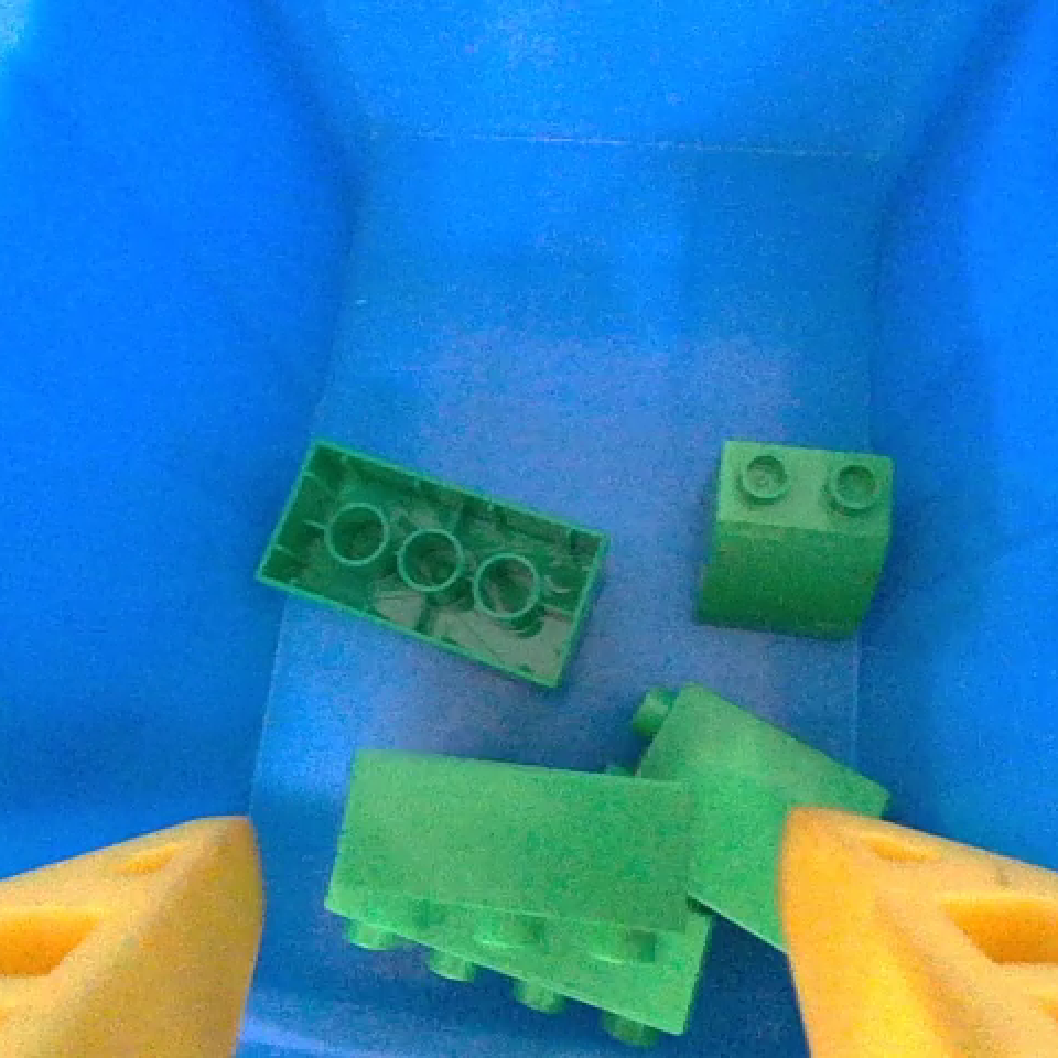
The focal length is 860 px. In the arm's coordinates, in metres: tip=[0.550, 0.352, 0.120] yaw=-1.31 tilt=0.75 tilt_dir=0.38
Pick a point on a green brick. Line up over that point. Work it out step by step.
Green brick: at (516, 843)
Going straight down, the gripper lands at: (549, 838)
Gap right in the picture: about -0.005 m
Gap up in the picture: about -0.001 m
Picture right, in the arm's axes = (cos(yaw), sin(yaw)) = (cos(-1.31), sin(-1.31)) = (0.258, -0.966)
Picture up, in the arm's axes = (-sin(yaw), cos(yaw)) = (0.966, 0.258)
Move = gap right * picture right + gap up * picture up = -0.005 * (0.258, -0.966) + (-0.001) * (0.966, 0.258) = (-0.002, 0.005) m
Target = tip + move = (0.550, 0.352) + (-0.002, 0.005) = (0.548, 0.357) m
Length of the move = sqrt((-0.002)^2 + 0.005^2) = 0.005 m
Already lined up (within 0.02 m)? 0.005 < 0.02, so yes
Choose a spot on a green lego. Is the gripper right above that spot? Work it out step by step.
Green lego: at (472, 574)
Going straight down, the gripper lands at: (549, 838)
Gap right in the picture: about -0.016 m
Gap up in the picture: about 0.049 m
Picture right, in the arm's axes = (cos(yaw), sin(yaw)) = (cos(-1.31), sin(-1.31)) = (0.258, -0.966)
Picture up, in the arm's axes = (-sin(yaw), cos(yaw)) = (0.966, 0.258)
Move = gap right * picture right + gap up * picture up = -0.016 * (0.258, -0.966) + 0.049 * (0.966, 0.258) = (0.043, 0.028) m
Target = tip + move = (0.550, 0.352) + (0.043, 0.028) = (0.593, 0.380) m
Length of the move = sqrt(0.043^2 + 0.028^2) = 0.051 m
Lined up (within 0.02 m)? 0.051 >= 0.02, so no
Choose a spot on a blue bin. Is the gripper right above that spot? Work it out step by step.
Blue bin: at (532, 252)
Going straight down, the gripper lands at: (549, 838)
Gap right in the picture: about -0.004 m
Gap up in the picture: about 0.130 m
Picture right, in the arm's axes = (cos(yaw), sin(yaw)) = (cos(-1.31), sin(-1.31)) = (0.258, -0.966)
Picture up, in the arm's axes = (-sin(yaw), cos(yaw)) = (0.966, 0.258)
Move = gap right * picture right + gap up * picture up = -0.004 * (0.258, -0.966) + 0.130 * (0.966, 0.258) = (0.125, 0.037) m
Target = tip + move = (0.550, 0.352) + (0.125, 0.037) = (0.675, 0.389) m
Length of the move = sqrt(0.125^2 + 0.037^2) = 0.130 m
Lined up (within 0.02 m)? 0.130 >= 0.02, so no
